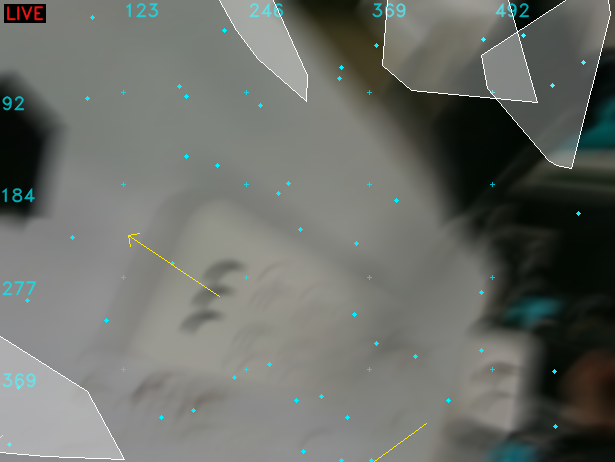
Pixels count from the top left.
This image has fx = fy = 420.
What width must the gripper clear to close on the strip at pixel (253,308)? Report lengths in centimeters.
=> I'd estimate 8.4 cm.
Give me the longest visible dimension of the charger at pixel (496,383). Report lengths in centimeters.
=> That's around 4.7 cm.
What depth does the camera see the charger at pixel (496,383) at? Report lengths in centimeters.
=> The charger at pixel (496,383) sits about 20.1 cm away.
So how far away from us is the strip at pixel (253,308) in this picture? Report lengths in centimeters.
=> The strip at pixel (253,308) sits about 24.0 cm away.
